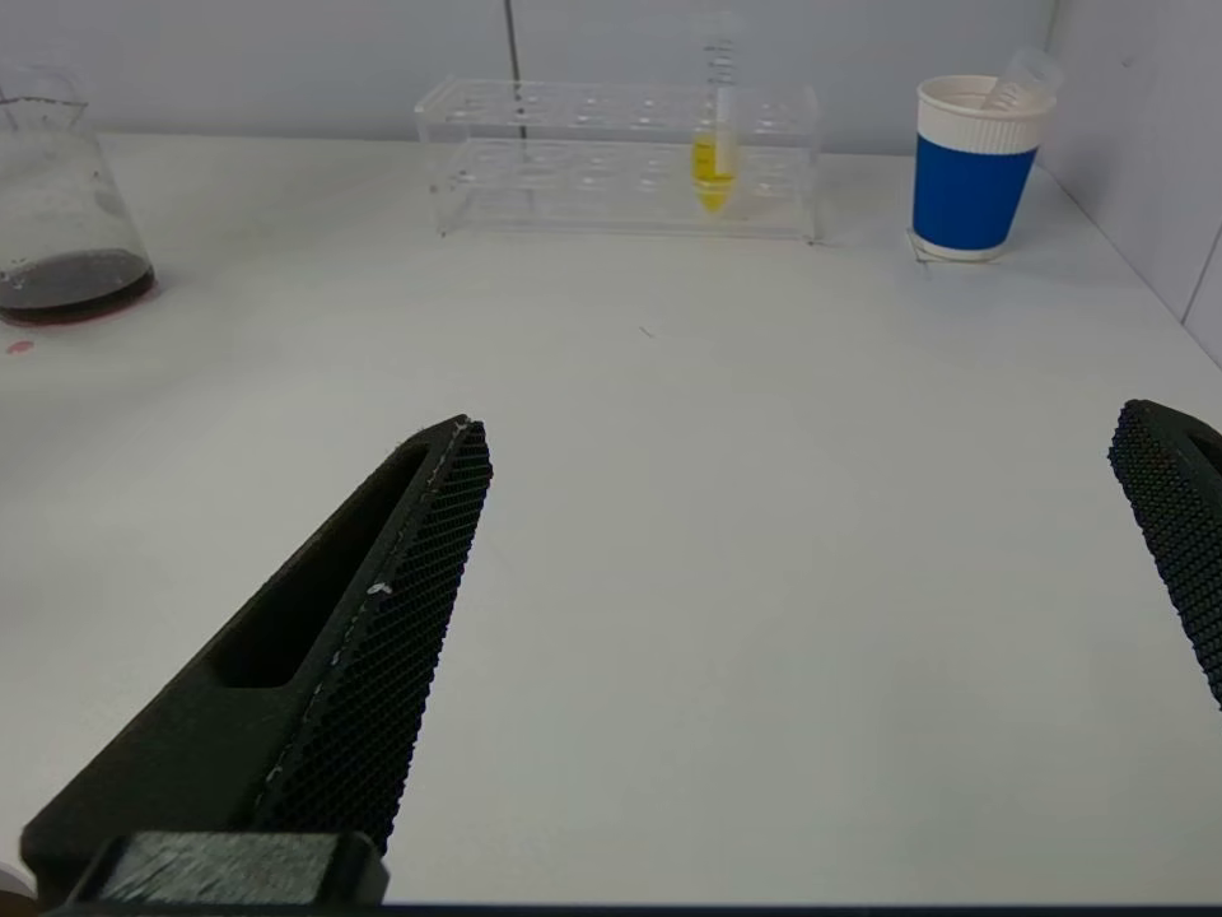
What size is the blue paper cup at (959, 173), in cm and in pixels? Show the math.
Real size ≈ 11.3 cm
Opposite edges: (933, 254), (992, 76)
Apparent size = √((992 - 933)² + (254 - 76)²) = 188 px
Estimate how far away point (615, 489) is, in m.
0.330
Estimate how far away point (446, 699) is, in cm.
25.0
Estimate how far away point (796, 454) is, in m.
0.352
